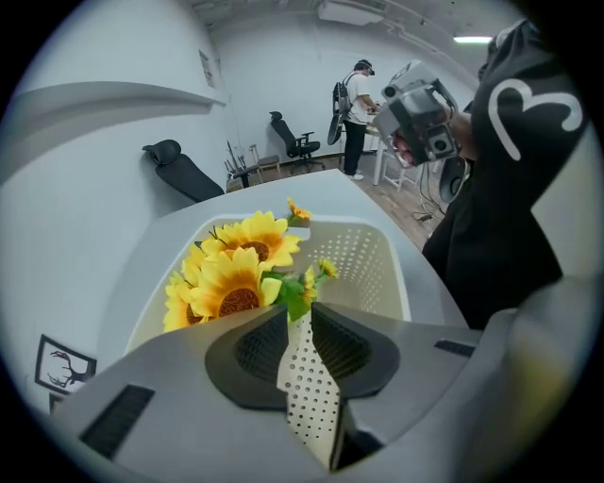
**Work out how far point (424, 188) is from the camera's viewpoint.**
1.73 metres

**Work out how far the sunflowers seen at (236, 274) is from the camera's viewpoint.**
0.10 metres

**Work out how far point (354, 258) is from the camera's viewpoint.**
0.18 metres

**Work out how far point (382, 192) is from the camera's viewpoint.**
1.74 metres

